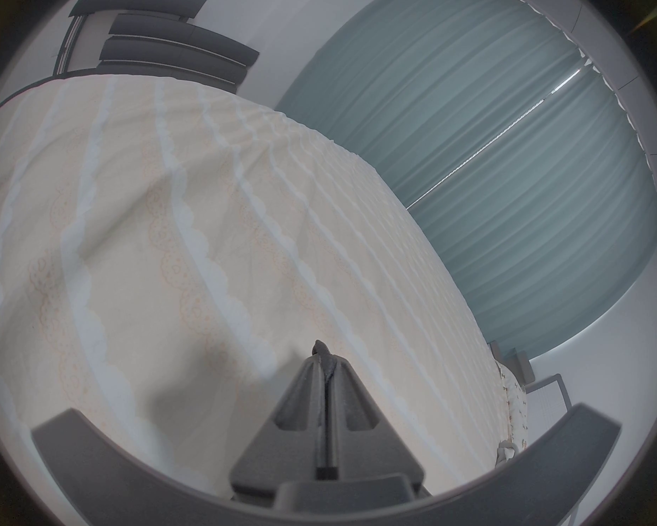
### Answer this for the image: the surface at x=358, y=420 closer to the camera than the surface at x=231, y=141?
yes

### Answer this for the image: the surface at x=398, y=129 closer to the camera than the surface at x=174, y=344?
no

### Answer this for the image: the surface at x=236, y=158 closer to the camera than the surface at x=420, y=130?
yes

